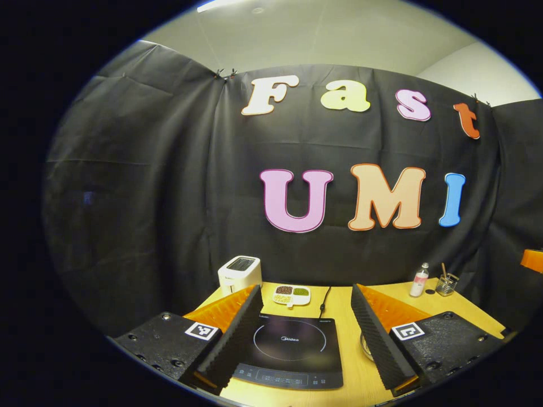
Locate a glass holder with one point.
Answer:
[445,284]

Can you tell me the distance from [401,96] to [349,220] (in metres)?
0.759

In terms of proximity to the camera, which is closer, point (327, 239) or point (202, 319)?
point (202, 319)

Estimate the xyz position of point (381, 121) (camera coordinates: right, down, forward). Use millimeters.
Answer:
(454, -416, 604)

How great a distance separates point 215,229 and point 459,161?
125.3 cm

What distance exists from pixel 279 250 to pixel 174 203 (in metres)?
0.504

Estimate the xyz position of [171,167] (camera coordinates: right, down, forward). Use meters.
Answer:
(-0.428, -0.168, 0.664)

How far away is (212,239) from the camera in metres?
0.817

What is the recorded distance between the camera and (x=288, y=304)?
591 millimetres

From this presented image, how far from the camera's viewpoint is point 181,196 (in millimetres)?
722

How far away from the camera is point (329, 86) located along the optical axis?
2.141 feet

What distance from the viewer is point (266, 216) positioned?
758 mm

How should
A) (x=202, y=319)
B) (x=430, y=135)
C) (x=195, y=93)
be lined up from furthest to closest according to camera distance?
(x=195, y=93) > (x=430, y=135) > (x=202, y=319)

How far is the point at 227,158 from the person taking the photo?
2.607ft

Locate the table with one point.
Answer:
(343, 316)

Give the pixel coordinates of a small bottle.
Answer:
(419, 280)

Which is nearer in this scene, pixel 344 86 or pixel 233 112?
pixel 344 86

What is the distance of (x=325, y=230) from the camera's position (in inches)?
27.59

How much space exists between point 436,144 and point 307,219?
736 mm

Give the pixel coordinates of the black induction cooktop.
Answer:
(291, 350)

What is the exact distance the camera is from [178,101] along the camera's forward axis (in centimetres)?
62.4

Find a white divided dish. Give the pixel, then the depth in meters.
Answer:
[292,293], 0.667 meters

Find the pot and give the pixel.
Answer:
(365, 346)
